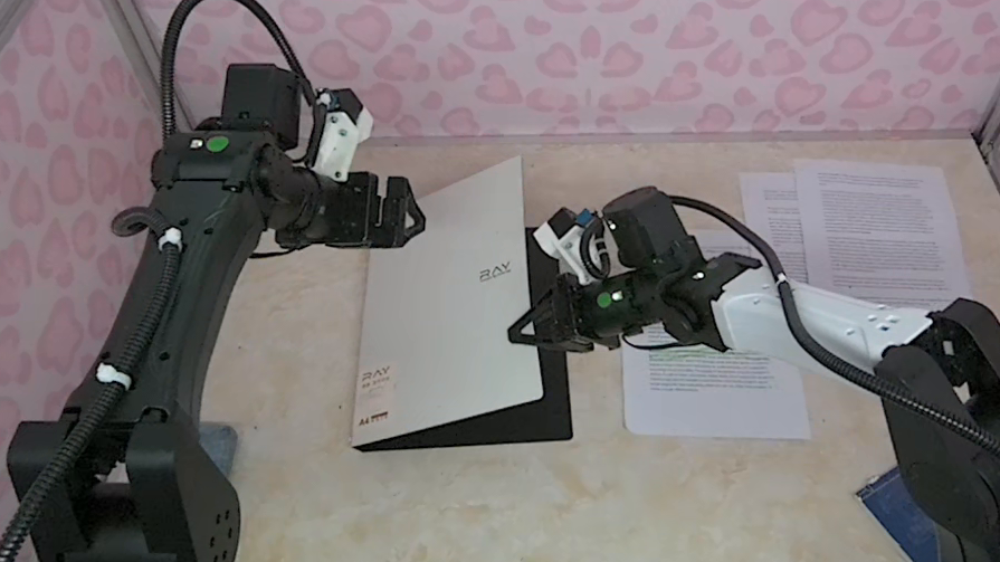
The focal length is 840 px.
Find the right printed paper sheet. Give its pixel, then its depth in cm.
(863, 225), 113.1 cm
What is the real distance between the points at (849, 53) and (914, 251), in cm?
28.5
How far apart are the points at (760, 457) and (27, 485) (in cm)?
71.1
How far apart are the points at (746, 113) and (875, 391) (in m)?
0.78
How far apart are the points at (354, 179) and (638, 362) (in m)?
0.43
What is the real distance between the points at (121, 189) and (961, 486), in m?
1.01
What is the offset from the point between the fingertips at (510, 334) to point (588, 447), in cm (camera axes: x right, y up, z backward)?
8.5, -13.3, -4.8
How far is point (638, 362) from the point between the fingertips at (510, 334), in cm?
19.7
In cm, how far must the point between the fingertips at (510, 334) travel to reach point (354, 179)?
24.7
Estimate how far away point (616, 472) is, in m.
0.92
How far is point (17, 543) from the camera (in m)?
0.39
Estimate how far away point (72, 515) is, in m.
0.45
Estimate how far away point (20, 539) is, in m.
0.39
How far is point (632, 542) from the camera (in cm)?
86.7
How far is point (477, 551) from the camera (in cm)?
86.0
